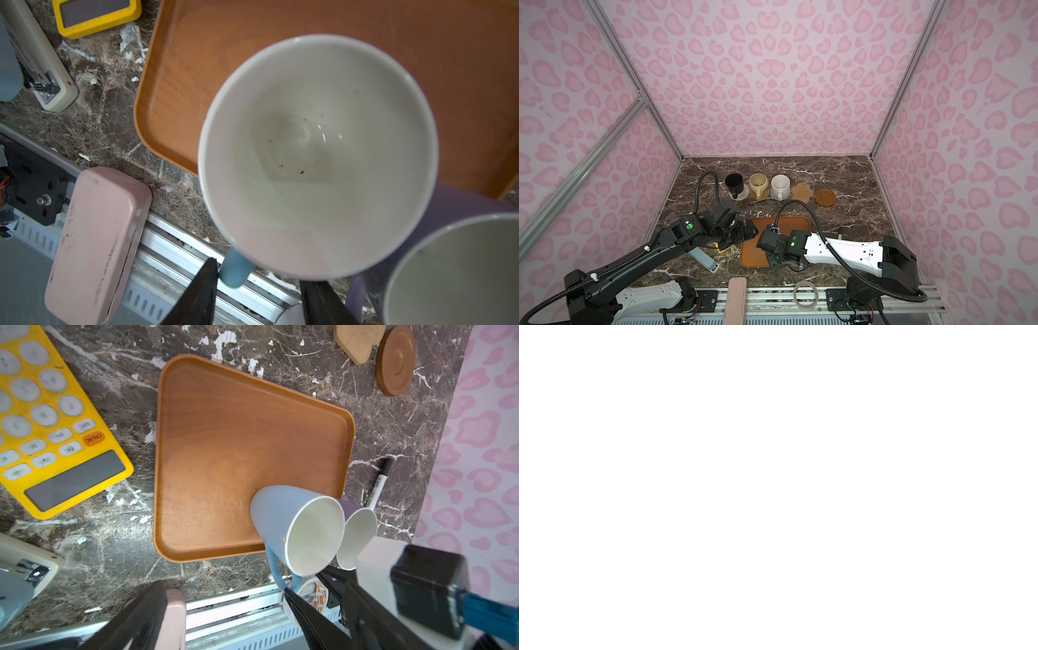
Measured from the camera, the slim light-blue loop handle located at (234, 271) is 87 mm away.
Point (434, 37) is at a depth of 137 mm.
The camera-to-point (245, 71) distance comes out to 63 mm.
